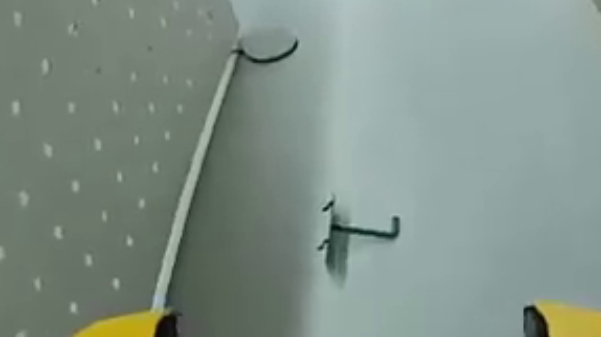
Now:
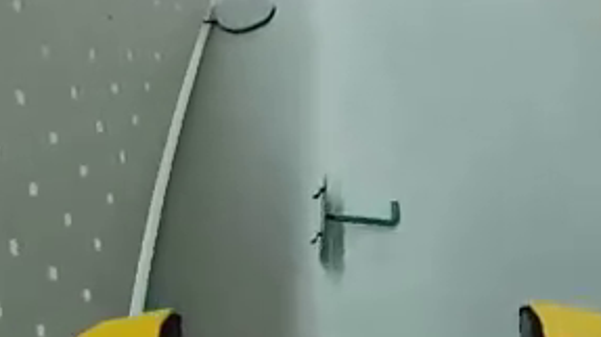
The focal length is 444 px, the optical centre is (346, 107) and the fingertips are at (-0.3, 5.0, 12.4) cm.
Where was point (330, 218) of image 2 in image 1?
[337, 229]
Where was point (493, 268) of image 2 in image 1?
[486, 278]
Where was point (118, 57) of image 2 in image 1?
[155, 80]
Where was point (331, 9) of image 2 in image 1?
[353, 42]
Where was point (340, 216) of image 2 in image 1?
[346, 228]
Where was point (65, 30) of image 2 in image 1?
[110, 53]
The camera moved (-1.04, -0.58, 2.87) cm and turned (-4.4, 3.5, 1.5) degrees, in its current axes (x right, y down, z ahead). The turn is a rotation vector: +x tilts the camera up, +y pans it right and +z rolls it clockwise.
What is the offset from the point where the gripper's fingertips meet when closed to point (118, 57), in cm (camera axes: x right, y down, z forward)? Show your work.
Same point in image 1: (155, 80)
Lens distortion: too large to triangulate
Estimated depth ≈ 21.8 cm
Right of the camera ≈ -12.4 cm
Down from the camera ≈ -2.7 cm
Offset = (right, down, depth) − fingertips = (-12.4, -2.7, 21.8) − (-0.3, 5.0, 12.4) = (-12.1, -7.7, 9.4) cm
If I closed now, would that point be between the fingertips? no
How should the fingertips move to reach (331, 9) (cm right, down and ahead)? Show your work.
Same point in image 1: (353, 42)
Lens distortion: too large to triangulate
Estimated depth ≈ 35.7 cm
Right of the camera = (x − centre x) × depth / focal length = (331 − 346) × 35.7 / 444 = -1.2 cm
Down from the camera = (y − centre y) × depth / focal length = (9 − 107) × 35.7 / 444 = -7.9 cm
Offset = (right, down, depth) − fingertips = (-1.2, -7.9, 35.7) − (-0.3, 5.0, 12.4) = (-0.9, -12.9, 23.3) cm
If I closed now, would that point be between the fingertips? no
